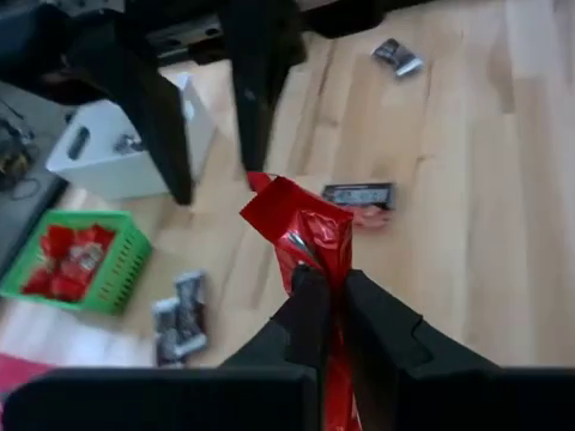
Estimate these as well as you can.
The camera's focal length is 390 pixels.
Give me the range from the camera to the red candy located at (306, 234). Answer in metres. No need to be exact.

0.11

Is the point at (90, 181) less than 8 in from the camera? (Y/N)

N

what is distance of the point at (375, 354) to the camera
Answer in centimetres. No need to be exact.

7

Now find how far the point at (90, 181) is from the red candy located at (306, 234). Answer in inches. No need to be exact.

19

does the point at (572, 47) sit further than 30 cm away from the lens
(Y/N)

Y

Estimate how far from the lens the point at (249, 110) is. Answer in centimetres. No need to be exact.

17

